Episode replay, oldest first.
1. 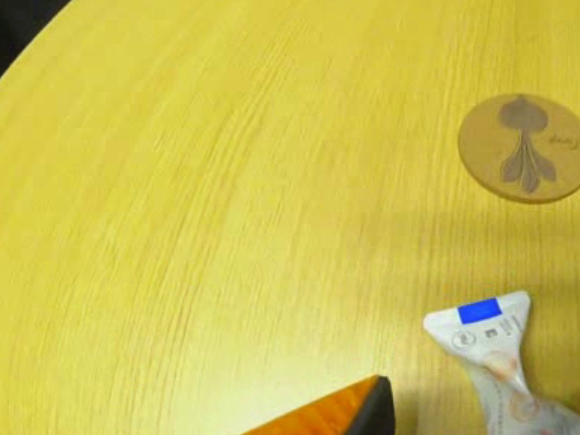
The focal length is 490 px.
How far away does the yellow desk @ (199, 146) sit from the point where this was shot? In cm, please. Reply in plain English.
The z-distance from the camera to the yellow desk @ (199, 146) is 31.4 cm.
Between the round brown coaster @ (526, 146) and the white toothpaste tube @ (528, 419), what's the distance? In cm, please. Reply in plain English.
The estimated distance from the white toothpaste tube @ (528, 419) to the round brown coaster @ (526, 146) is 19.0 cm.
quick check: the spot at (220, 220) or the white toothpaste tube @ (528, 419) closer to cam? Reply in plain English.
In this photo, of the spot at (220, 220) and the white toothpaste tube @ (528, 419), the one closer to the camera is the white toothpaste tube @ (528, 419).
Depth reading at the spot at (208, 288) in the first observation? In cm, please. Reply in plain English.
The distance from the camera to the spot at (208, 288) in the first observation is 26.2 cm.
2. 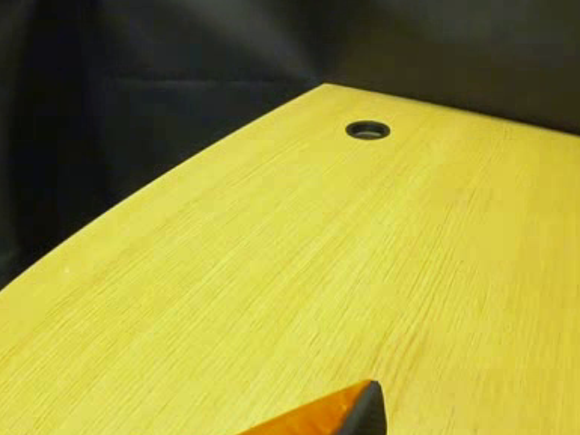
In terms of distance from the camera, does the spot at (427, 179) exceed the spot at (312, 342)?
Yes
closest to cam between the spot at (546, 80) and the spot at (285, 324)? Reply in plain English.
Weighing the spot at (546, 80) against the spot at (285, 324) for camera distance, the nearer is the spot at (285, 324).
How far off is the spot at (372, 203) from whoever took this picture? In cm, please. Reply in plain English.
The spot at (372, 203) has a depth from the camera of 42.9 cm.
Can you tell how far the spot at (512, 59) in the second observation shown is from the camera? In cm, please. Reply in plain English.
Looking through the camera, the spot at (512, 59) in the second observation shown is about 52.6 cm away.
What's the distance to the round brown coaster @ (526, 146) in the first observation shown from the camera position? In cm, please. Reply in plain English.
Along the camera's viewing axis, the round brown coaster @ (526, 146) in the first observation shown is 26.8 cm out.
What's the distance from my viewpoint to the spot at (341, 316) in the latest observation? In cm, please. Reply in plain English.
The z-distance from the camera to the spot at (341, 316) in the latest observation is 31.8 cm.
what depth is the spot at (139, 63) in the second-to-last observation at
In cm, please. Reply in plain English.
The spot at (139, 63) in the second-to-last observation has a depth from the camera of 37.1 cm.
